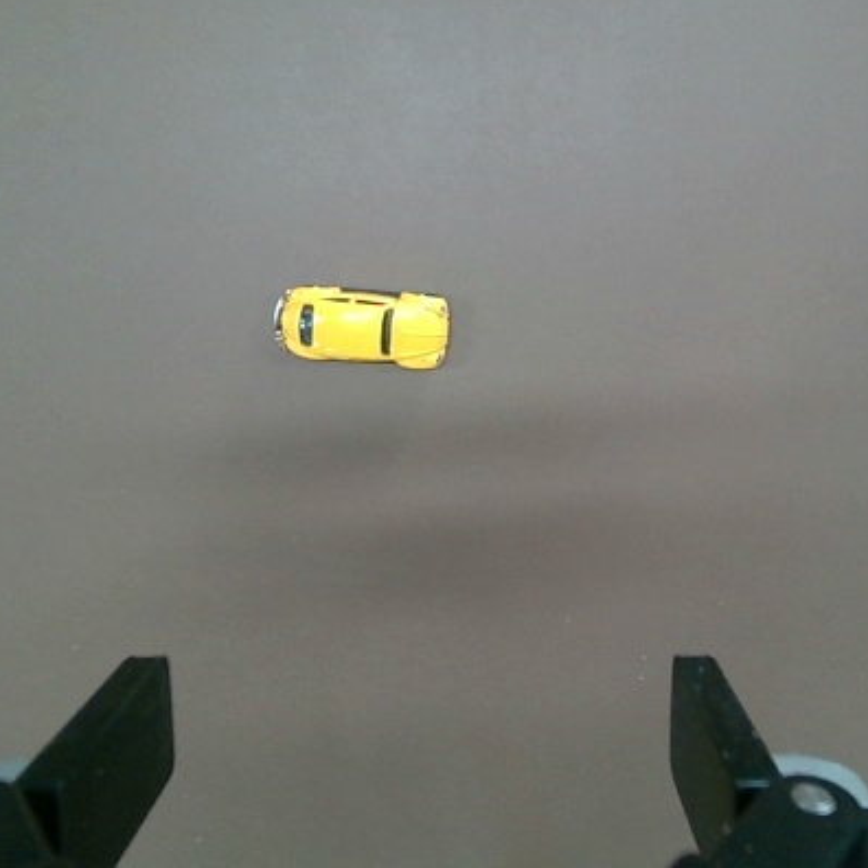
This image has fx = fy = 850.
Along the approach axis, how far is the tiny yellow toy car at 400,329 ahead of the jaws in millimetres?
Roughly 368 mm.
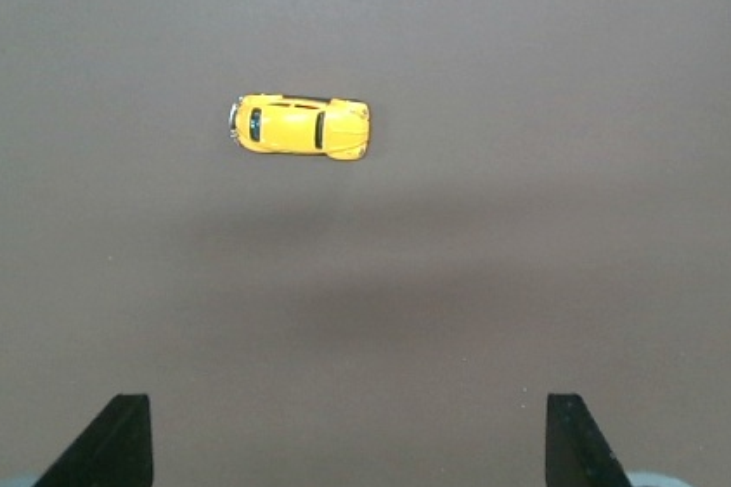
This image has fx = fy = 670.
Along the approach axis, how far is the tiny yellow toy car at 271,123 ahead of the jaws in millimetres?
Roughly 357 mm.
